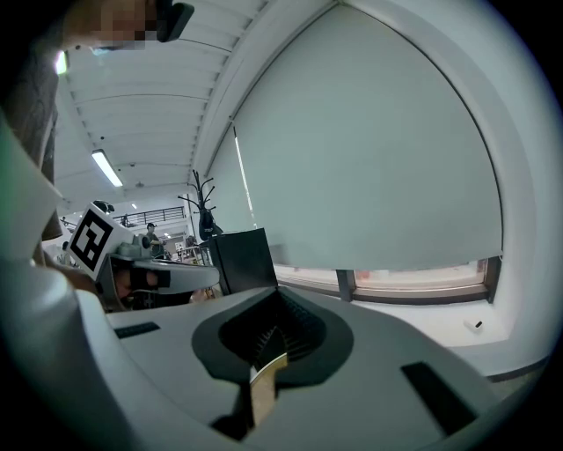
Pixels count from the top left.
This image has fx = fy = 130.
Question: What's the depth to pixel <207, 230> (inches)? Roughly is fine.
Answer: Roughly 42 inches.

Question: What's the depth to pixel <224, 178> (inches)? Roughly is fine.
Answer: Roughly 73 inches.

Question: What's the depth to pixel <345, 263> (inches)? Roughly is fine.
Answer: Roughly 29 inches.

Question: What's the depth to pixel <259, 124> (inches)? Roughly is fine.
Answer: Roughly 42 inches.

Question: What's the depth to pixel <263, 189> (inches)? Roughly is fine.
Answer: Roughly 47 inches.

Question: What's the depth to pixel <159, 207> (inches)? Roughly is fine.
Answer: Roughly 203 inches.

